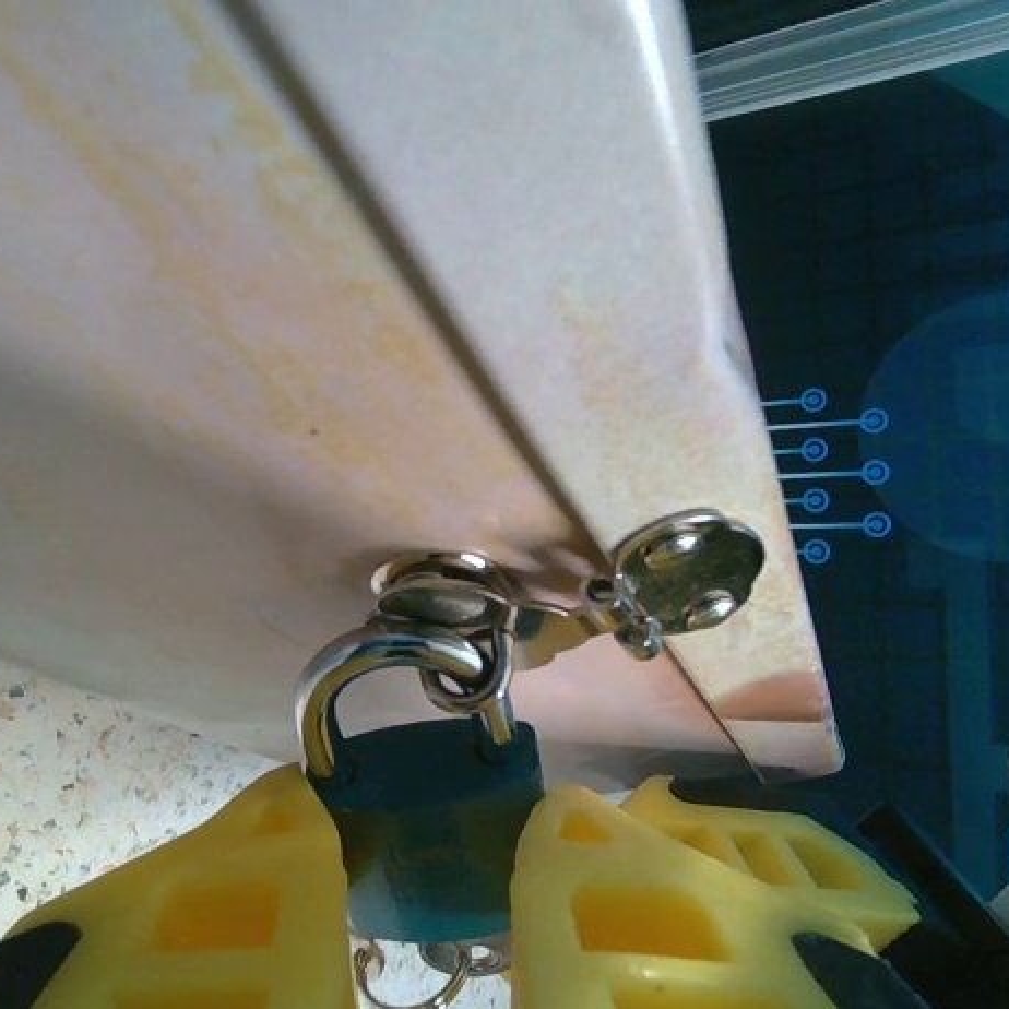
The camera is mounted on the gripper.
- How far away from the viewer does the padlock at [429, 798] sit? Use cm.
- 8.1 centimetres
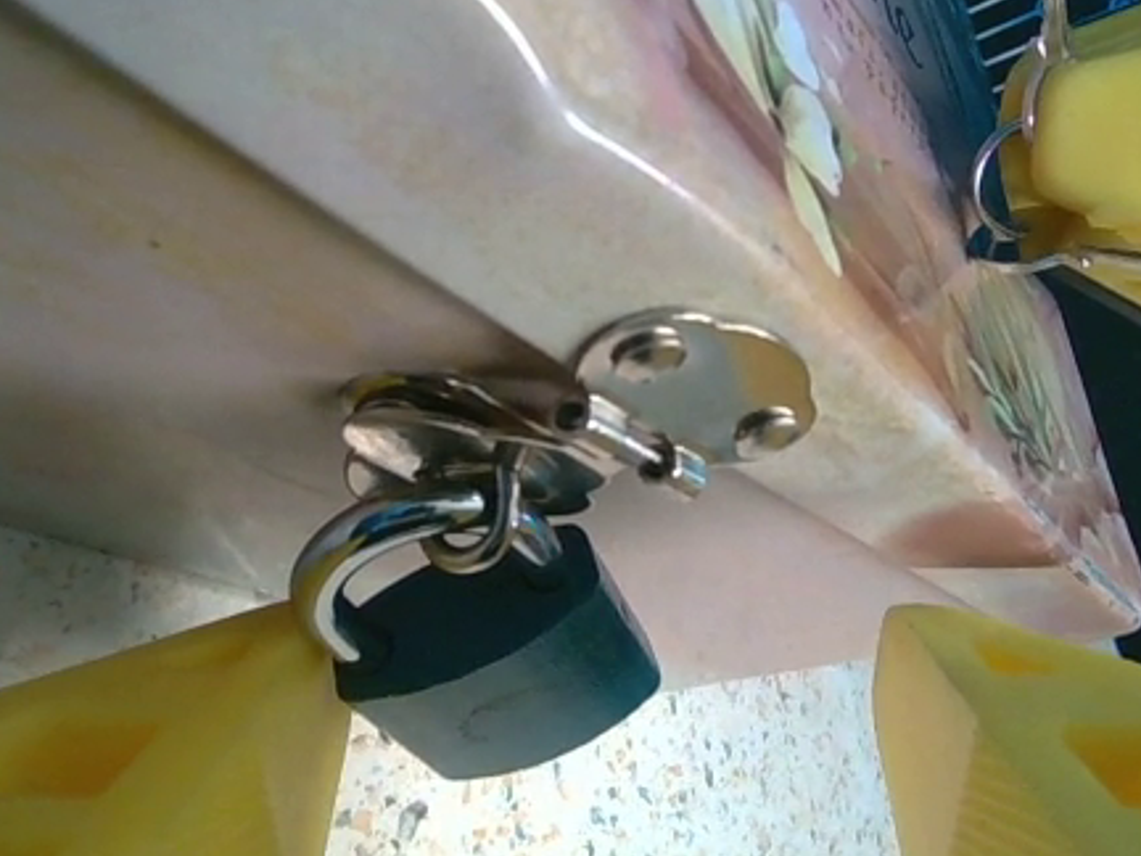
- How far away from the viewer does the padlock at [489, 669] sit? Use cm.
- 8.1 centimetres
